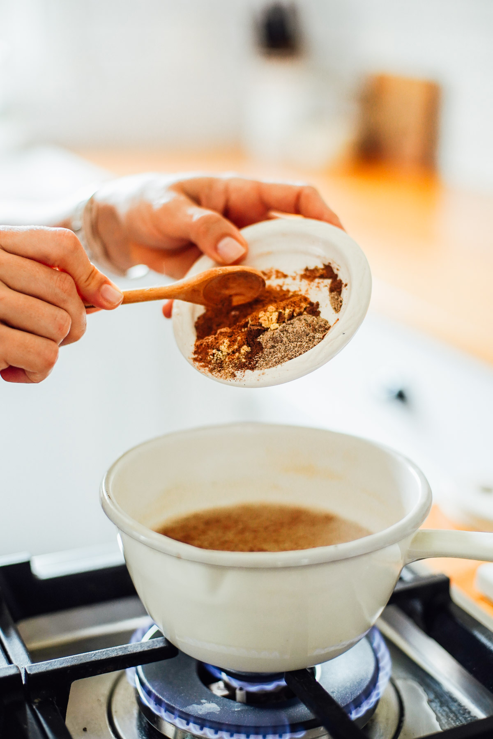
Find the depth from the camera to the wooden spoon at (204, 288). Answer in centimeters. That's 62.4 centimeters.
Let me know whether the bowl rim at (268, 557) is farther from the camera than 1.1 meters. no
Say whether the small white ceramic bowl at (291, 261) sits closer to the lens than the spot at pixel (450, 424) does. yes
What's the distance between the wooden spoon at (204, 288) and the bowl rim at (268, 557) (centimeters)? I'd say 20.1 centimeters.
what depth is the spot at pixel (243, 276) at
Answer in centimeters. That's 63.2 centimeters.
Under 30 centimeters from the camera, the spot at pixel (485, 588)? no
